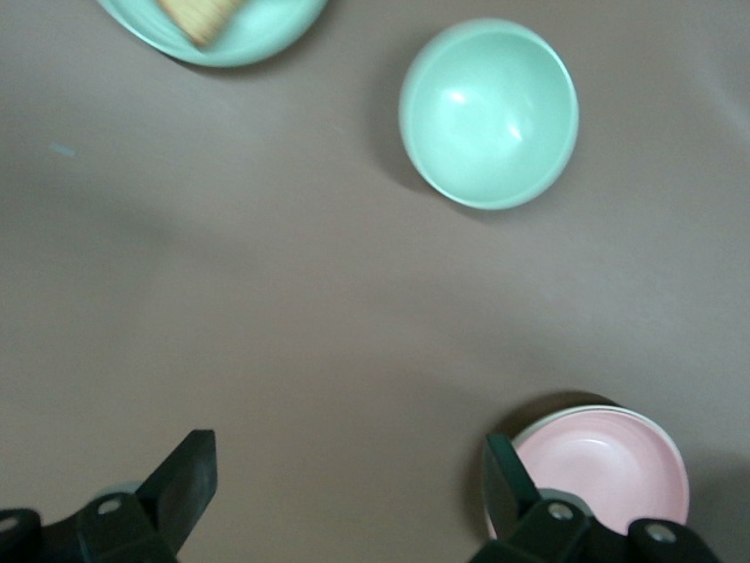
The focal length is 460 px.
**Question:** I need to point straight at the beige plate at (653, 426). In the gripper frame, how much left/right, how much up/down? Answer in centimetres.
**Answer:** Move the gripper 27.0 centimeters right and 9.3 centimeters down.

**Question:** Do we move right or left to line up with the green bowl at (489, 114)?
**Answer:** right

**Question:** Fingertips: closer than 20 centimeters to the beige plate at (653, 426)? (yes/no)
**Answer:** no

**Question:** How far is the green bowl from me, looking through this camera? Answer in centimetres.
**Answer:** Estimated at 38.6 centimeters.

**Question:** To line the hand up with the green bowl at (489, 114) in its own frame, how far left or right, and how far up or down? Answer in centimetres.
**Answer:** Aligning the claw with the green bowl at (489, 114) in the gripper's frame takes 10.4 centimeters right and 18.9 centimeters up.

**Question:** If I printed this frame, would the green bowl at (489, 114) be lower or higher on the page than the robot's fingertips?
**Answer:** The green bowl at (489, 114) is higher in the frame.

